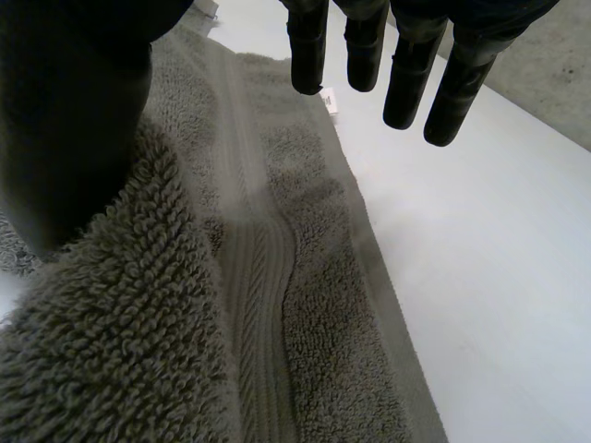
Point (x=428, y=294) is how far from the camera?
0.363 m
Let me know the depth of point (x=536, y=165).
0.519 m
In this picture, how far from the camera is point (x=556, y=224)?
0.464 m
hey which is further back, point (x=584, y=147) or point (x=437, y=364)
point (x=584, y=147)
